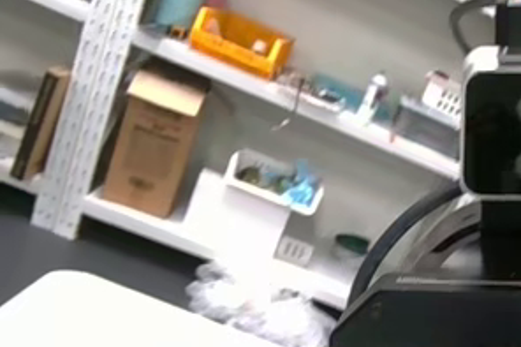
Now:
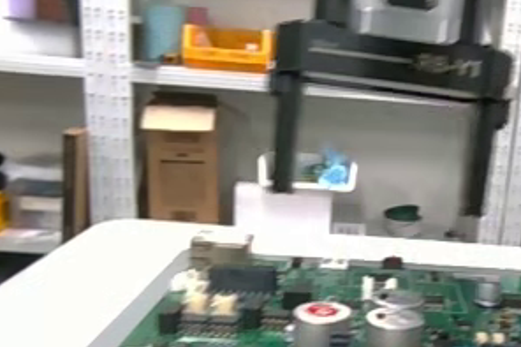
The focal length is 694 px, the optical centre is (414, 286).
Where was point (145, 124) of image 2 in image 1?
[131, 88]
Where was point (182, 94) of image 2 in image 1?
[177, 67]
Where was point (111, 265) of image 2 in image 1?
out of view
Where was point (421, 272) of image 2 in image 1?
out of view
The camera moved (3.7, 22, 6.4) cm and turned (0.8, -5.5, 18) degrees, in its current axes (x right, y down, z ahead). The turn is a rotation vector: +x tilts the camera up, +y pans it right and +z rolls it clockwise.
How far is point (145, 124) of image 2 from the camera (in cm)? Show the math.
Same point in image 1: (131, 88)
Lens distortion: small
Without the rotation = (131, 88) rotated by (-0.8, 5.5, -18) degrees = (162, 188)
Shift in y = 188 - 124 = 64 px
Pixels from centre = 188 - 286 = -98 px
Depth = (focal length · move down - pixels from centre · move ahead) / shift = (694 · 22 - (-98) · 6.4) / 64 = (15268 - (-627.2)) / 64 = 15895.2 / 64 = 248.4 cm
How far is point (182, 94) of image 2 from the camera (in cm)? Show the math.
Same point in image 1: (177, 67)
Lens distortion: small
Without the rotation = (177, 67) rotated by (-0.8, 5.5, -18) degrees = (197, 155)
Shift in y = 155 - 94 = 61 px
Pixels from centre = 155 - 286 = -131 px
Depth = (focal length · move down - pixels from centre · move ahead) / shift = (694 · 22 - (-131) · 6.4) / 61 = (15268 - (-838.4)) / 61 = 16106.4 / 61 = 264.0 cm
